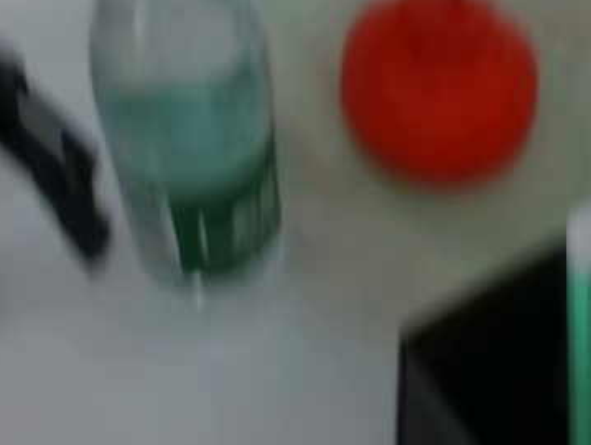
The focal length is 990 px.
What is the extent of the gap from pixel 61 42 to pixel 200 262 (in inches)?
7.02

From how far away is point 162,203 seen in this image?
355 mm

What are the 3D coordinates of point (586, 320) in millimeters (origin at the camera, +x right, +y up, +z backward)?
(80, -27, -277)

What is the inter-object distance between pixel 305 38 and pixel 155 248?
0.13 meters

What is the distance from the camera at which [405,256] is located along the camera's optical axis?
0.42m

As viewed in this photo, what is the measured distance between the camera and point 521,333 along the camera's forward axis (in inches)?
11.16

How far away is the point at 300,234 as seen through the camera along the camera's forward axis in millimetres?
428

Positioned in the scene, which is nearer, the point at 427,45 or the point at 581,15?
the point at 427,45

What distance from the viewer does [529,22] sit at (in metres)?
0.46

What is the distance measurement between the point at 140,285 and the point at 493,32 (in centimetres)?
17.9

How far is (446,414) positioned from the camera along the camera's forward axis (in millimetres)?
262

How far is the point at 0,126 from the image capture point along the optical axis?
0.34m

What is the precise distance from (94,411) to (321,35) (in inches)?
7.57

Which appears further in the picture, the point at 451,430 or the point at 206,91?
the point at 206,91

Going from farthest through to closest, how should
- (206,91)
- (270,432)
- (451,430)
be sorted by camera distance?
(270,432)
(206,91)
(451,430)

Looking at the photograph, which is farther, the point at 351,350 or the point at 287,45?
the point at 287,45

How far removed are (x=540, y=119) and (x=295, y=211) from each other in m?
0.12

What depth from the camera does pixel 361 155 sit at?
44.0 centimetres

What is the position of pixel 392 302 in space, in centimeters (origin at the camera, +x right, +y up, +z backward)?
(3.9, -3.2, -40.7)

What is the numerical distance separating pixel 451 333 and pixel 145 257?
167 millimetres

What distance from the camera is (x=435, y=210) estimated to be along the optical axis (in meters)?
0.43

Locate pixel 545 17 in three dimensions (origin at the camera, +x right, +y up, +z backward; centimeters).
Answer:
(11.6, 9.5, -45.6)

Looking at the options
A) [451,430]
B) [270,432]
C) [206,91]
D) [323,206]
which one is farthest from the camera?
[323,206]
